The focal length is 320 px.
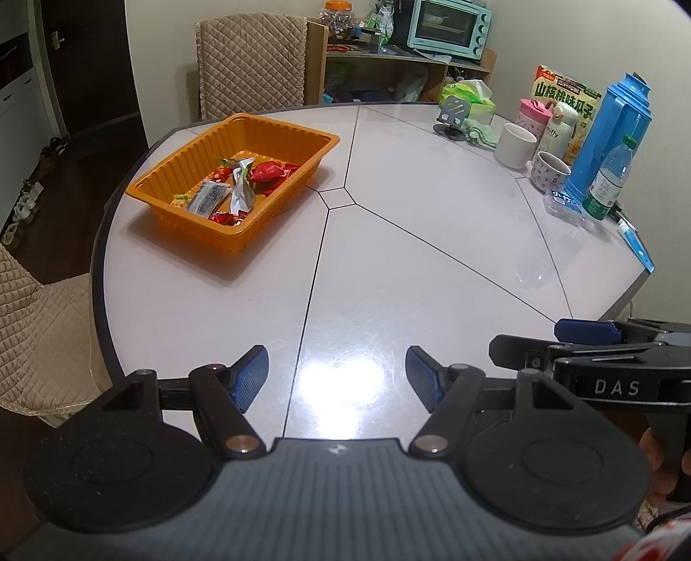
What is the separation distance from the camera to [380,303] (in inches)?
14.73

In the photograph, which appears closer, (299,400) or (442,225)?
(299,400)

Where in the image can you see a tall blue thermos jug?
[609,133]

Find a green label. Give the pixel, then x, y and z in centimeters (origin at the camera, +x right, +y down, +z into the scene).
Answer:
(606, 186), at (52.6, -16.9, 44.8)

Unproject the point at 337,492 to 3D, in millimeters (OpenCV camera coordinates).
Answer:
(0, 39, 47)

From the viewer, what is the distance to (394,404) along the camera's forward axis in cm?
29.8

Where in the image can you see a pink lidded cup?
[531,117]

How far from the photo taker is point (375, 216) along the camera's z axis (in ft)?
1.545

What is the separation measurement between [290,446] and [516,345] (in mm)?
150

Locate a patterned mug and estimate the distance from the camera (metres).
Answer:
(549, 170), 0.542 metres

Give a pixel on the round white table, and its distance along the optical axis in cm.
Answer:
(432, 241), 45.0 cm

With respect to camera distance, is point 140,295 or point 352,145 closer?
point 140,295

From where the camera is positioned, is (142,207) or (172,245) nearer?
(172,245)

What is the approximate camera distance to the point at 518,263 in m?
0.443

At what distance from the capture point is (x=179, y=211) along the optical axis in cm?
34.5

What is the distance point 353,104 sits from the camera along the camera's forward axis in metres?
0.755

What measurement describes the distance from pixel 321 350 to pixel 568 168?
0.656m

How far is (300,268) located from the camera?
0.396 metres

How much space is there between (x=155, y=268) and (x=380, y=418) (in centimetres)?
32.7

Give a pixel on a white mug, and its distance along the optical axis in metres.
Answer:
(515,145), 0.587 metres

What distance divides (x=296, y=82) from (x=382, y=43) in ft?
1.505

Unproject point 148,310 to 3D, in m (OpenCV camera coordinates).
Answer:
(-0.224, 0.044, 0.334)

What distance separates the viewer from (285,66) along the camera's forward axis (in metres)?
1.084
